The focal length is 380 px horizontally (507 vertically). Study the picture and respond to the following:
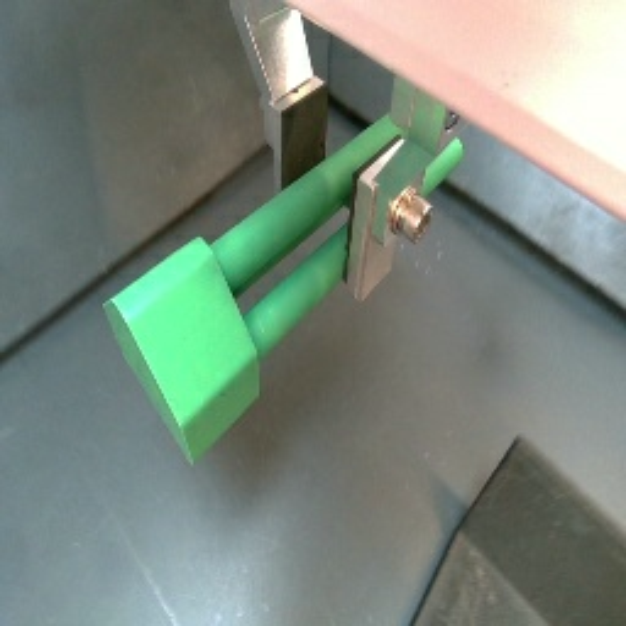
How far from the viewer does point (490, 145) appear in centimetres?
25.2

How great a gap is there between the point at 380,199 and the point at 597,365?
0.583ft

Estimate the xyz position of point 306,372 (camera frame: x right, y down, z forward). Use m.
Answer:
(0.001, 0.023, 0.206)

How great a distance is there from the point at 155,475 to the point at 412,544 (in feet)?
0.40

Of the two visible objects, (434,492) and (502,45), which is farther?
(434,492)

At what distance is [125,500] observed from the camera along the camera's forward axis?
0.17m

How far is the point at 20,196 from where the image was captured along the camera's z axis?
195 millimetres

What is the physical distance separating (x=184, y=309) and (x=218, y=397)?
21mm

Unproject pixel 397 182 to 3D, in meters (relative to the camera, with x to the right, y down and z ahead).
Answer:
(0.029, -0.032, 0.122)

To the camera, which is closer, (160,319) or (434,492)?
(160,319)

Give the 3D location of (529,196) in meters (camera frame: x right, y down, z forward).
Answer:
(0.143, -0.057, 0.242)

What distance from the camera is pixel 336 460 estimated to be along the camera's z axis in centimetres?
18.6

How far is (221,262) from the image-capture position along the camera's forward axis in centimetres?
11.7

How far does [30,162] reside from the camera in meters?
0.20

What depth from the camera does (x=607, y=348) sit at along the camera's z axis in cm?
22.2

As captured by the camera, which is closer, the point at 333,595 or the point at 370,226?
the point at 370,226

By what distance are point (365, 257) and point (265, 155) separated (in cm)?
16.8

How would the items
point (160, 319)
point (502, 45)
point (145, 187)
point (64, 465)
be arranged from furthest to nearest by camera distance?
point (145, 187)
point (64, 465)
point (160, 319)
point (502, 45)

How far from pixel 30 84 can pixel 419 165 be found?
0.20m

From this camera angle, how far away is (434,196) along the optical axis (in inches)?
10.69

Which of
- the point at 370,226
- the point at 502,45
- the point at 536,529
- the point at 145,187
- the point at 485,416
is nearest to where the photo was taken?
the point at 502,45

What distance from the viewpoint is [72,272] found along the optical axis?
21.0cm

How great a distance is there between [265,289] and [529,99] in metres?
0.18
